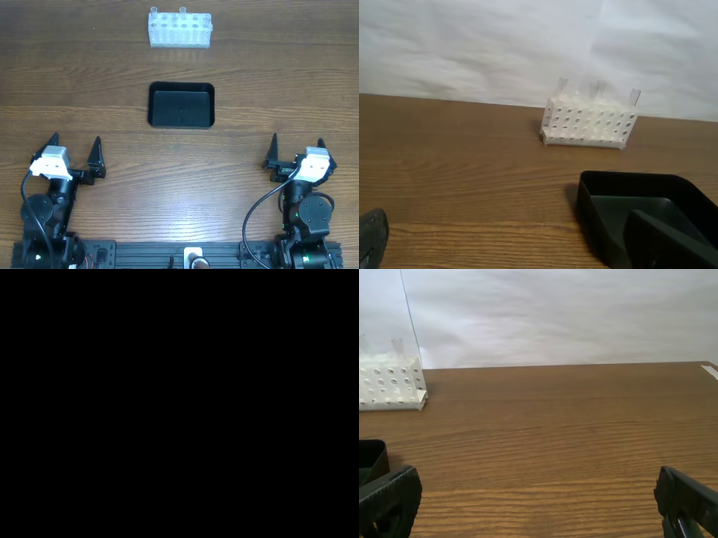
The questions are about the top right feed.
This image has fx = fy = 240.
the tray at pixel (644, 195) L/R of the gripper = right
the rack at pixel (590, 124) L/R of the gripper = right
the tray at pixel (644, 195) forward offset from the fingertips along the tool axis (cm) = 23.7
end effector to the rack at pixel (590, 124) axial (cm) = 38.2
